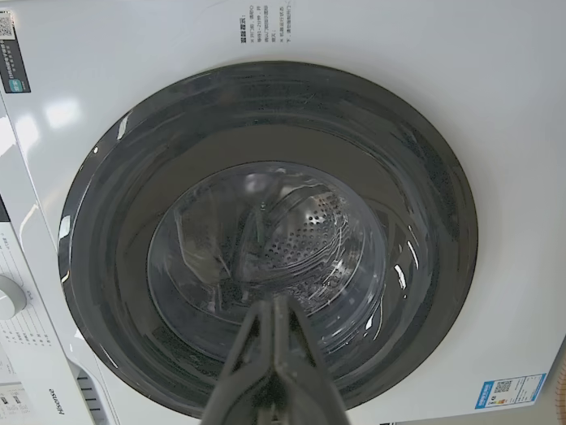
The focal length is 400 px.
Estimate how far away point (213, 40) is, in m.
0.356
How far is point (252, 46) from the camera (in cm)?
35.8
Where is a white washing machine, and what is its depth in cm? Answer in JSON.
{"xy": [356, 149], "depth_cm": 39.5}
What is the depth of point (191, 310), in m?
0.528
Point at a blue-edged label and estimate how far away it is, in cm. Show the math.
Location: (511, 391)
Opposite edges: (479, 395), (541, 387)
Apparent size = sqrt((541 - 479)**2 + (395 - 387)**2) = 63 px
Physical size ~ 10.1 cm
Depth = focal length * physical size / apparent size = 400 * 10.1 / 63 = 64.1 cm
